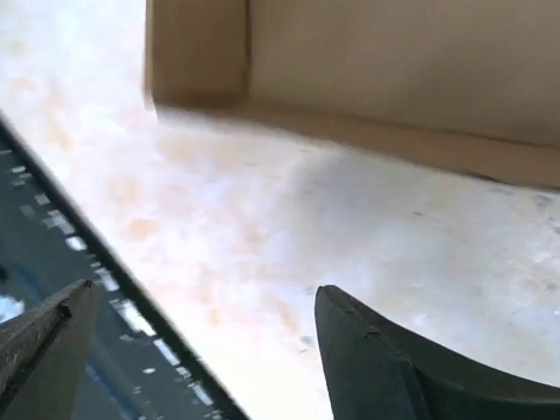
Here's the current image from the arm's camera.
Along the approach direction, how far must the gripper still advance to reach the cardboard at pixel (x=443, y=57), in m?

0.094 metres

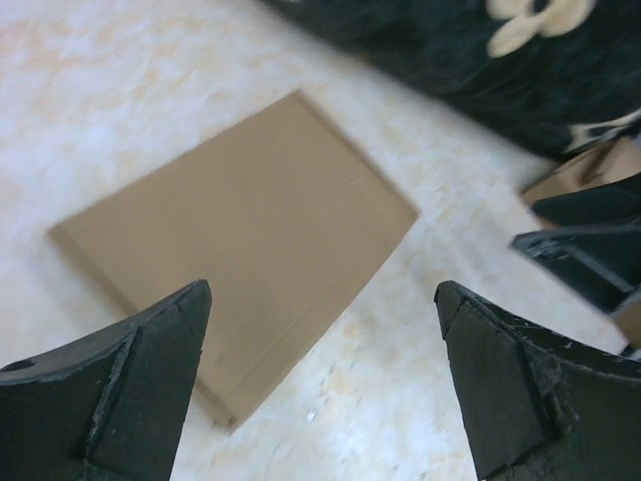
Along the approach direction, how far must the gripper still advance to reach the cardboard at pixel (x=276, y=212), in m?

0.146 metres

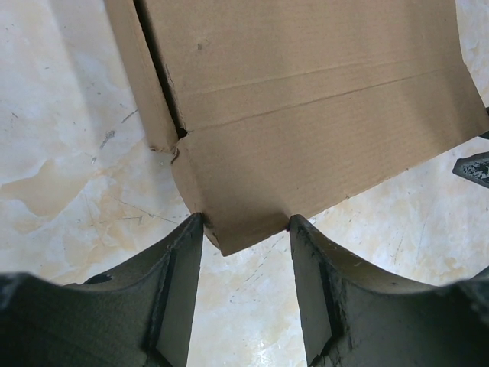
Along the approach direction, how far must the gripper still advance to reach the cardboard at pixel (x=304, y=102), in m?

0.061 metres

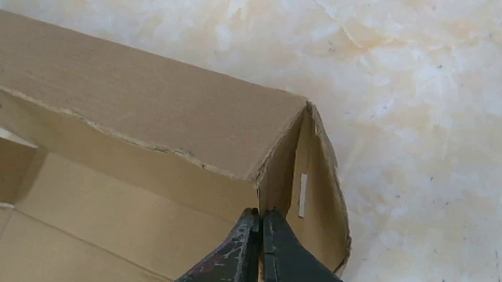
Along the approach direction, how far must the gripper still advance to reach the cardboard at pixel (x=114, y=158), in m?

0.136 metres

